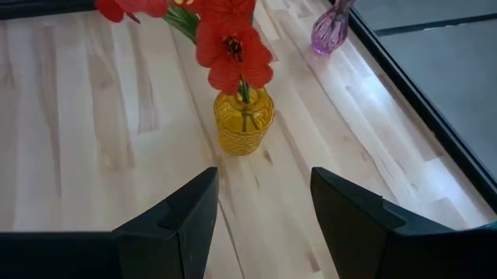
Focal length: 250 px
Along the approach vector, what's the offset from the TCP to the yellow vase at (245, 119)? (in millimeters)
174
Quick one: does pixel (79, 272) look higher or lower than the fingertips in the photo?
lower
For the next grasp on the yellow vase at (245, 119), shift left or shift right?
left
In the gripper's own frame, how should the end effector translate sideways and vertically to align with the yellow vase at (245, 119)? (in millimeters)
left: 14, down: 25
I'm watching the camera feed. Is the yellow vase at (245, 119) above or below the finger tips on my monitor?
above
